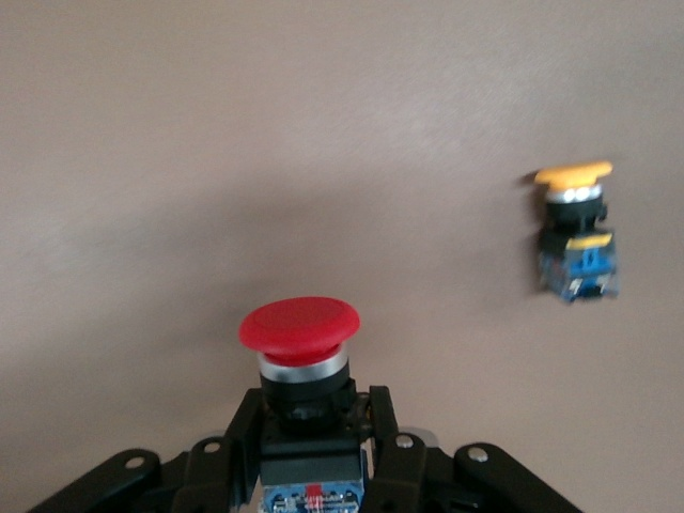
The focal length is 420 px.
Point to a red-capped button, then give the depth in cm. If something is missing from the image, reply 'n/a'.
300,340, 12 cm
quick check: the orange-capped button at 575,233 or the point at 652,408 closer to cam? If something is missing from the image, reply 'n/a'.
the orange-capped button at 575,233
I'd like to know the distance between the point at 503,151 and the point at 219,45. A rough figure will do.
18 cm
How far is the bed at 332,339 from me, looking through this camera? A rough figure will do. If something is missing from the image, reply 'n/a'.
n/a
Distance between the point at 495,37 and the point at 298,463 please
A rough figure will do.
25 cm
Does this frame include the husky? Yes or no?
no
